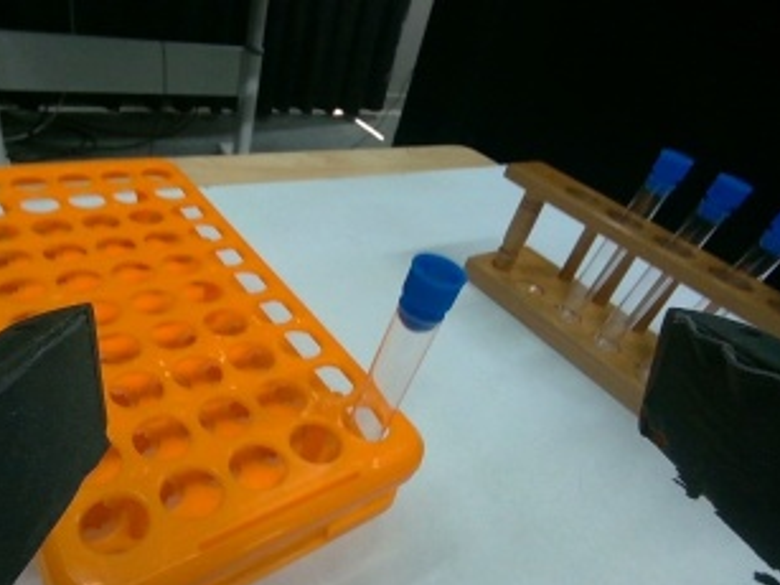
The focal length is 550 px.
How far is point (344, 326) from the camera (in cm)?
32.0
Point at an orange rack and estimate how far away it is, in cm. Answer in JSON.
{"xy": [235, 476], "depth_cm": 17.3}
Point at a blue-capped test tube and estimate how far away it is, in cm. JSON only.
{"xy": [433, 283], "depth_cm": 15.3}
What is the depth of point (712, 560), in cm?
24.1
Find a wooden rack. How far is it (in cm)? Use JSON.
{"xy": [517, 275], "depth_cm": 37.9}
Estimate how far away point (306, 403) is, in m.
0.202
